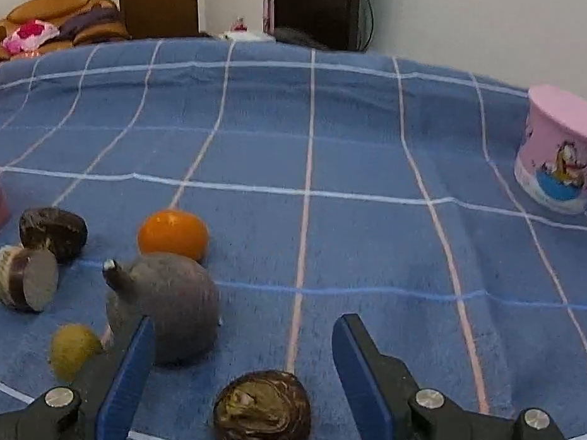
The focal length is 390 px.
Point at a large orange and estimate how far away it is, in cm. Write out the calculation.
Location: (168, 231)
Opposite edges: (139, 228), (208, 238)
Apparent size = √((208 - 139)² + (238 - 228)²) = 70 px
Actual size ≈ 3.7 cm
Distance from the camera = focal length × actual size / apparent size = 390 × 3.7 / 70 = 20.6 cm
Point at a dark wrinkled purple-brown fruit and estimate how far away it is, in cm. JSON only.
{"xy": [262, 411], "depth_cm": 12.4}
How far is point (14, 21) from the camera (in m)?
2.943
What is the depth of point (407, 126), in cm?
34.2
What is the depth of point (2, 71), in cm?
45.6
